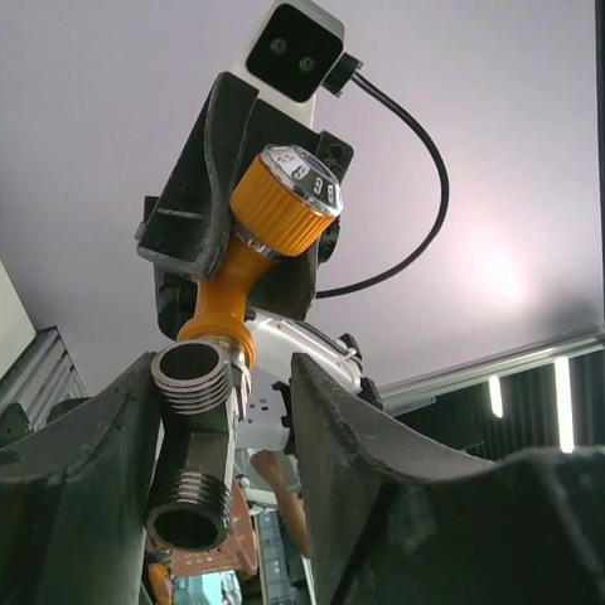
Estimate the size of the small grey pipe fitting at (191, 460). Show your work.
Physical size ≈ 5.5 cm
Edges: (189, 549), (196, 340)
Apparent size = √((196 − 189)² + (549 − 340)²) = 209 px
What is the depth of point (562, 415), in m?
2.71
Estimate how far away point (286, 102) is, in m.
0.27
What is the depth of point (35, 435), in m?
0.09
